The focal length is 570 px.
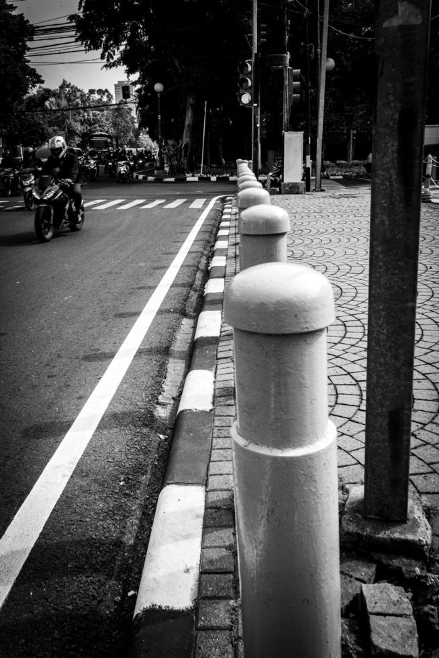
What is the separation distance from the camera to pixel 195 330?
521cm

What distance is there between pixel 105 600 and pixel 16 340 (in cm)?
332

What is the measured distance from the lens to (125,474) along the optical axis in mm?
3027

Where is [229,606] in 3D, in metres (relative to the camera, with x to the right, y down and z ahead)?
(0.03, 0.98, 2.01)

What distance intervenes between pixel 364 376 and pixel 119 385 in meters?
1.72

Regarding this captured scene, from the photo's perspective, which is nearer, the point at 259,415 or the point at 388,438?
the point at 259,415

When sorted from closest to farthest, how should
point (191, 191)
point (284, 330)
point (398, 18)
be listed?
point (284, 330)
point (398, 18)
point (191, 191)

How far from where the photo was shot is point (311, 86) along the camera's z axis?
37281mm

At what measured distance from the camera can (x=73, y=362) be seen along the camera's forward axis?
4.53m

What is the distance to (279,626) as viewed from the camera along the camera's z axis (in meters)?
1.44

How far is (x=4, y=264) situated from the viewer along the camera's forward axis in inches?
325

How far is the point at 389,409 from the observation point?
80.1 inches

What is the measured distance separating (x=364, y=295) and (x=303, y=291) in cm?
454

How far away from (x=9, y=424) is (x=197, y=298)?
3.23 meters

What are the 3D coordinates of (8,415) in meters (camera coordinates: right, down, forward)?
(-1.35, 0.56, 3.65)

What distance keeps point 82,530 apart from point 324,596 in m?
1.45

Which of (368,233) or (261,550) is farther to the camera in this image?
(368,233)

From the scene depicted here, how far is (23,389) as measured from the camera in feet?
13.3

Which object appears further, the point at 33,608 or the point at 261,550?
the point at 33,608

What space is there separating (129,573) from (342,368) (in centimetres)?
214

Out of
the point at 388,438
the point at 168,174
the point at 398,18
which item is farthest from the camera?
the point at 168,174

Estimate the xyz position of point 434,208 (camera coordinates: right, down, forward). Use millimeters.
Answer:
(4753, -2662, 12562)

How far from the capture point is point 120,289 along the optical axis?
6711mm
